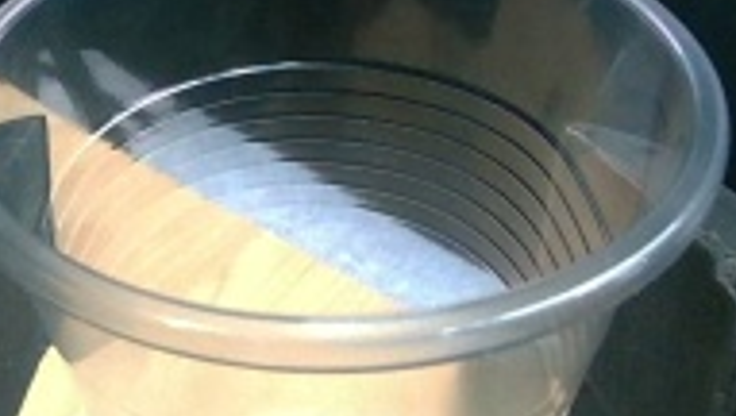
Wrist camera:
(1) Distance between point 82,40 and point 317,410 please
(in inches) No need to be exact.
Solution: About 2 inches.
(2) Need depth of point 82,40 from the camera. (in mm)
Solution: About 95 millimeters.
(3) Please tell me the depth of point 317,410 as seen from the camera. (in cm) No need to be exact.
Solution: About 7 centimeters.
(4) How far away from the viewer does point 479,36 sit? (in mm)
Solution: About 110 millimeters.
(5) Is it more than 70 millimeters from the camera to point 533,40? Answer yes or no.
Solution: Yes.
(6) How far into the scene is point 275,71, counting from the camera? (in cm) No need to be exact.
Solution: About 13 centimeters.
